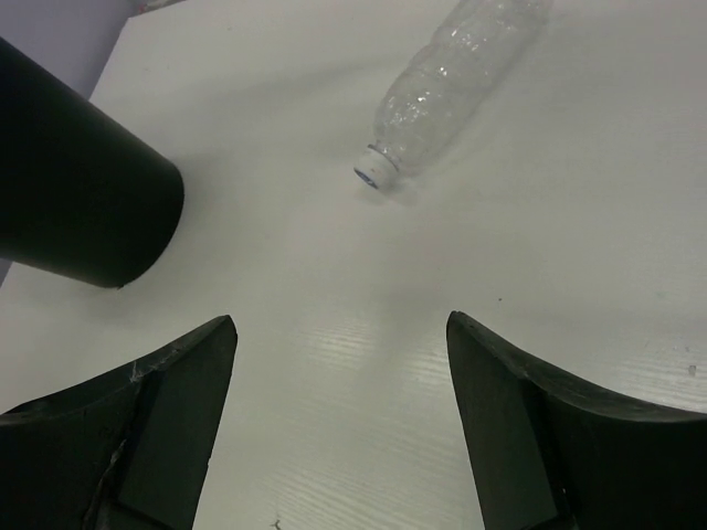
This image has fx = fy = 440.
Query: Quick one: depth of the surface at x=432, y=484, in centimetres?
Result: 28.3 cm
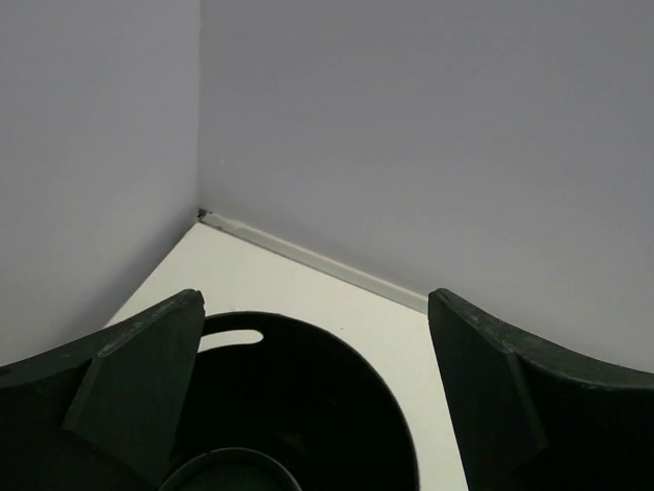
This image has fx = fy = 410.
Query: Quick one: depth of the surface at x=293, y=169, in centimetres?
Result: 62.6 cm
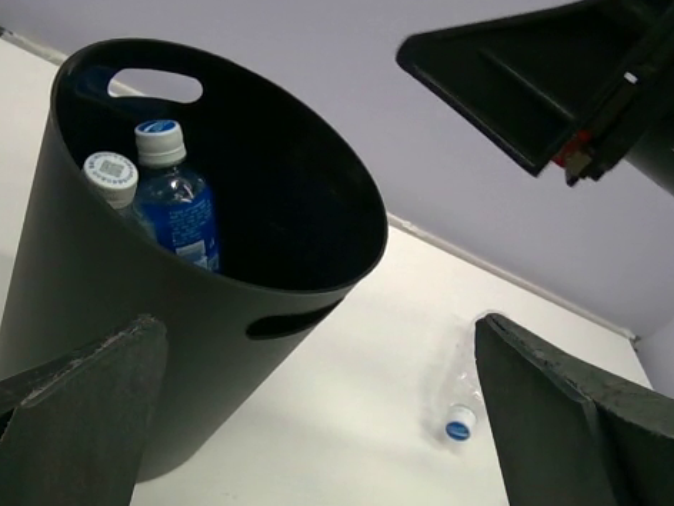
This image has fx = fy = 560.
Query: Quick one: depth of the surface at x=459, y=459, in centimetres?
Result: 59.5 cm
